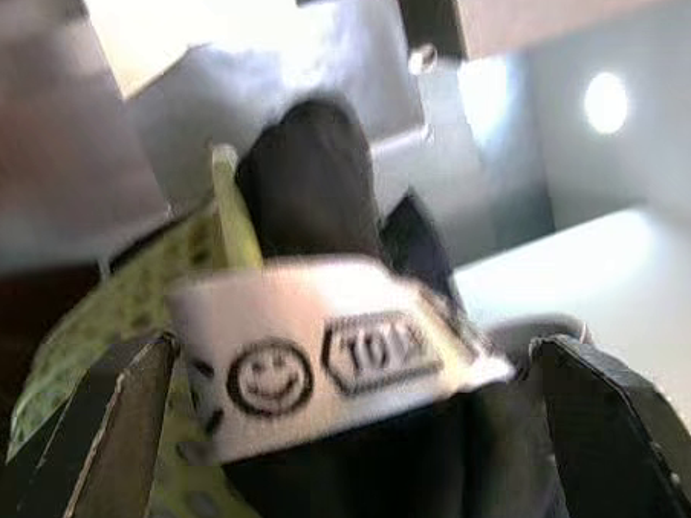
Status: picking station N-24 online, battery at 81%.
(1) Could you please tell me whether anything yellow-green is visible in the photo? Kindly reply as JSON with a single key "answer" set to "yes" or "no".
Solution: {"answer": "yes"}
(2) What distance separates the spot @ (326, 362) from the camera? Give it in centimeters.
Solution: Roughly 11.8 cm
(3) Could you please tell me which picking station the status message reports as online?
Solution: Station N-24
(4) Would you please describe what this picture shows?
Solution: A blurry close-up between dark gripper jaws shows a black item with a pale printed band bearing a smiley face and lettering, beside a yellow-green dotted material, with shiny grey surfaces and bright lights behind.
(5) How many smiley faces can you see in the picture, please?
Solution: Just one
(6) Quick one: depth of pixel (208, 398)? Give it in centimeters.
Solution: Roughly 11.1 cm
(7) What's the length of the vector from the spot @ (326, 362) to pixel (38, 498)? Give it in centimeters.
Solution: Roughly 5.9 cm
